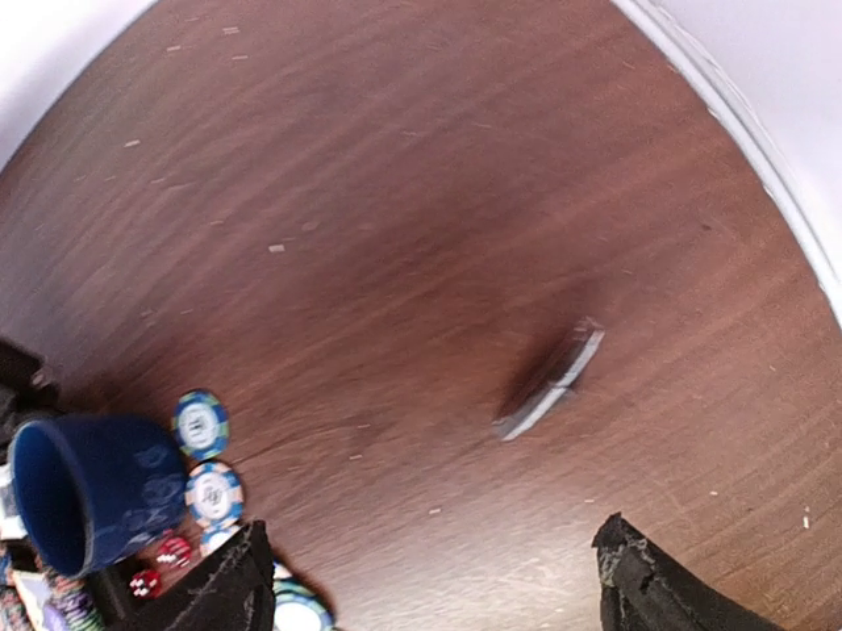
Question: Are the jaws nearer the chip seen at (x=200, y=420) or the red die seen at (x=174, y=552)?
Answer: chip

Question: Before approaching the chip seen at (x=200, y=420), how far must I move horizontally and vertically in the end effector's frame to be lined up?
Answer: 134 mm left, 64 mm down

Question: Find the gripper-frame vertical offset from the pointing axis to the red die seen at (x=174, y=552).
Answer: 140 mm down

